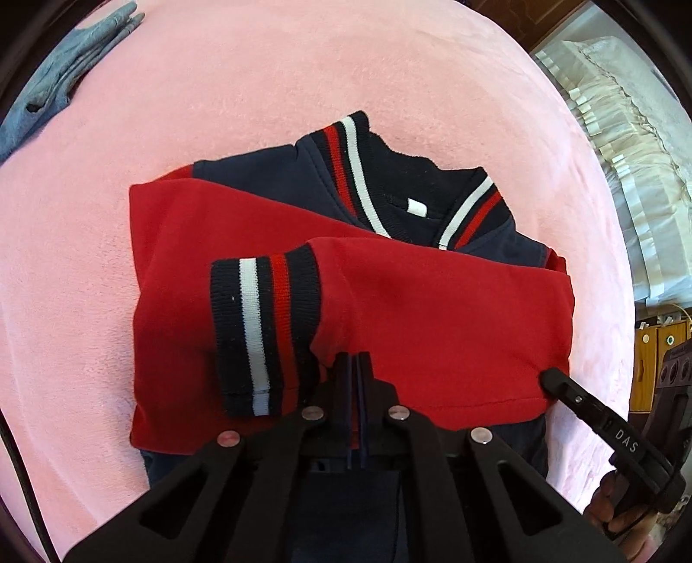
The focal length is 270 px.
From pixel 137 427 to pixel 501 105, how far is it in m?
0.437

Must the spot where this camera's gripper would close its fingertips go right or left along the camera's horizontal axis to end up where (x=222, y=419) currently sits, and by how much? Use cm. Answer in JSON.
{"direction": "left", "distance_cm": 5.2}

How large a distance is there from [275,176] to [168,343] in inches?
3.68

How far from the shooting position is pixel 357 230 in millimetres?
133

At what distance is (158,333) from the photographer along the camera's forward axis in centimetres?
8.8

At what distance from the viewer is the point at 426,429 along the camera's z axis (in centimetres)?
6.5

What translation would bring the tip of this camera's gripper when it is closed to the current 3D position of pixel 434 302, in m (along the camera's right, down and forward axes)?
(0.047, -0.030, 0.003)

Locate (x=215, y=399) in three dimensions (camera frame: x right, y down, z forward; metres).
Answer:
(-0.055, 0.045, 0.098)

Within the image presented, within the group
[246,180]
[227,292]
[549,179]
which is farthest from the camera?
[549,179]

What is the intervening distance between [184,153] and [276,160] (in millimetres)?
52

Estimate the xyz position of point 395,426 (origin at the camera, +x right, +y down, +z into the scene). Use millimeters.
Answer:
(15, 38, 69)

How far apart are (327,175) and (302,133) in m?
0.034

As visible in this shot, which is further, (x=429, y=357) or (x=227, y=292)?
(x=429, y=357)

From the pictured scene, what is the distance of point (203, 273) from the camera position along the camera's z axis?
0.097 m

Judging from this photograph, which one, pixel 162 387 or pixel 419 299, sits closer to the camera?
pixel 162 387

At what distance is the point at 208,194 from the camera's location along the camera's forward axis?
102mm

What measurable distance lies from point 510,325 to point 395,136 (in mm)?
142

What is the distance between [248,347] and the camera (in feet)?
0.311

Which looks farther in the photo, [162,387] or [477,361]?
[477,361]

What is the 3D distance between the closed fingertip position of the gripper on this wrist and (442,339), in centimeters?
5.3

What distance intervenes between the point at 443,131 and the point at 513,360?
174mm

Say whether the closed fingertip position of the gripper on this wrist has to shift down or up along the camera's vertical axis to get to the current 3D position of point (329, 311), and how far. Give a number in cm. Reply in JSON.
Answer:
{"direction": "up", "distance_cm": 2.7}

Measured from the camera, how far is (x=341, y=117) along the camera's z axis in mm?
142

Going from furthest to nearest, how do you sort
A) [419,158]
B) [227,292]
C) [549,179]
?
1. [549,179]
2. [419,158]
3. [227,292]

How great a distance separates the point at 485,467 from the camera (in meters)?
0.049

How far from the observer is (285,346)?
9.9 cm

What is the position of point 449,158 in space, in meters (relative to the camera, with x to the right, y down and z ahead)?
(0.076, -0.097, 0.164)
